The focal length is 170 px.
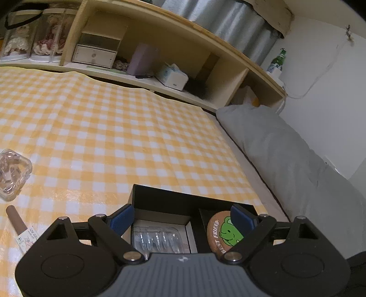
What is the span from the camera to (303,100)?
689 mm

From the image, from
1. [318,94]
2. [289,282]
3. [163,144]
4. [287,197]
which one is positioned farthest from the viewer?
[318,94]

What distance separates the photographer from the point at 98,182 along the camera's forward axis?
239 mm

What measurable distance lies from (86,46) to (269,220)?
71.7 cm

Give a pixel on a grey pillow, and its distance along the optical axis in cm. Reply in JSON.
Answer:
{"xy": [286, 160], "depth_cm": 47.2}

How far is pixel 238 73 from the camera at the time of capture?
0.653 m

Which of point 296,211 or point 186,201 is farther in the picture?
point 296,211

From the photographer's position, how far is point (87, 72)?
1.447 ft

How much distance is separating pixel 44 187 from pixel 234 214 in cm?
24.3

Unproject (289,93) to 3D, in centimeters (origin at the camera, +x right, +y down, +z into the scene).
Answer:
(60.9, -42.1, 76.5)

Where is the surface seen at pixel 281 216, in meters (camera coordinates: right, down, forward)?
(0.285, 0.142, 0.416)

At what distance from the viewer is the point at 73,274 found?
0.042m

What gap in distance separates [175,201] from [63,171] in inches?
7.01

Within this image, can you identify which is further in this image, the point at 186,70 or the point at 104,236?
the point at 186,70

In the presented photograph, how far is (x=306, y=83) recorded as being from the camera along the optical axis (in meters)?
0.663

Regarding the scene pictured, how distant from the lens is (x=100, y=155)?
0.276 m

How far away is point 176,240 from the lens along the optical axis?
229mm

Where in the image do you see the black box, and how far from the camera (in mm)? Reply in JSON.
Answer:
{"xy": [183, 197], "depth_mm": 220}

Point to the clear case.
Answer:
(158, 239)

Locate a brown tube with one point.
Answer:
(18, 226)

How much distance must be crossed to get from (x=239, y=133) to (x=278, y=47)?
83.5 cm
